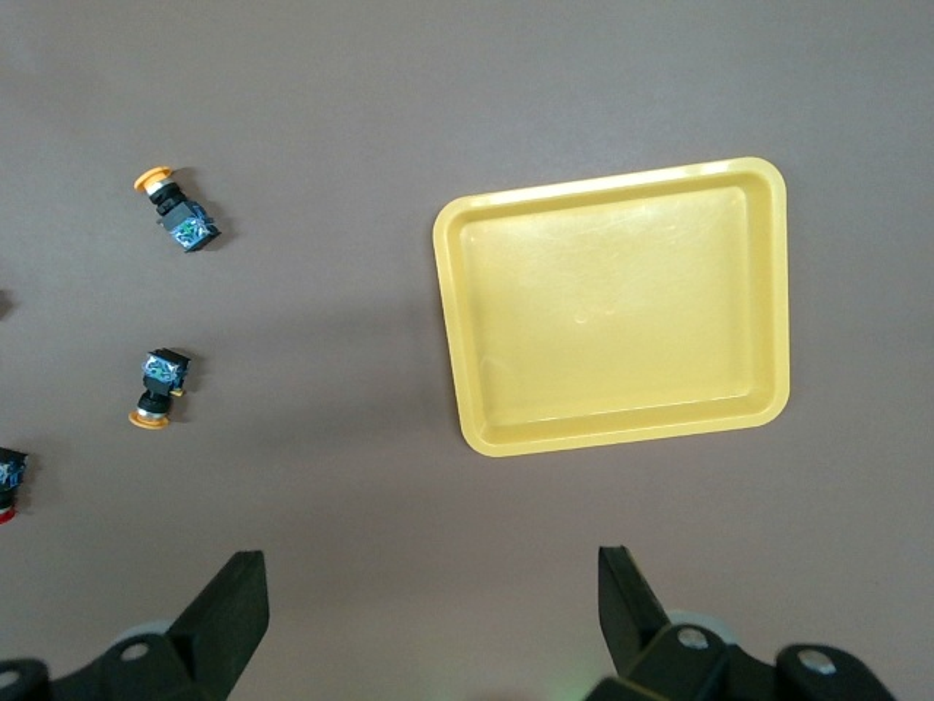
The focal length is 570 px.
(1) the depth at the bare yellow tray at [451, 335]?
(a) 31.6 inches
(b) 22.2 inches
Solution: b
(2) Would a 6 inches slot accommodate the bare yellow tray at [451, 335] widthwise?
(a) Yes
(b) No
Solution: b
